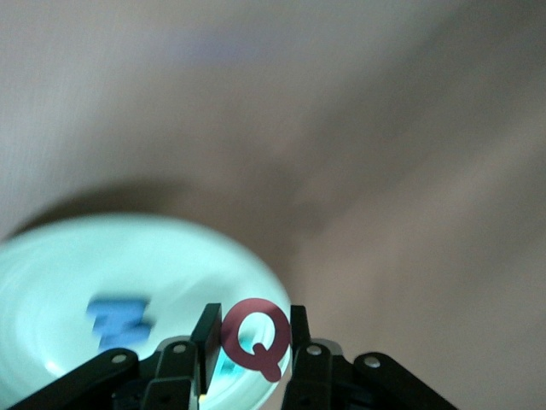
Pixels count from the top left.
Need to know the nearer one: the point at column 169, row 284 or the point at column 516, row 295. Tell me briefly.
Pretty sure it's the point at column 169, row 284.
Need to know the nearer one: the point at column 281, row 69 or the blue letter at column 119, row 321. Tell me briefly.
Pretty sure it's the point at column 281, row 69.
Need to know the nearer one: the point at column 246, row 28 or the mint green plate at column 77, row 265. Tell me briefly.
Pretty sure it's the point at column 246, row 28.
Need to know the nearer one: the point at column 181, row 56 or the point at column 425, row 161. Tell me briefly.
Pretty sure it's the point at column 181, row 56.
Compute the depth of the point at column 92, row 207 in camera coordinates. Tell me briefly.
Approximately 18.0 centimeters.
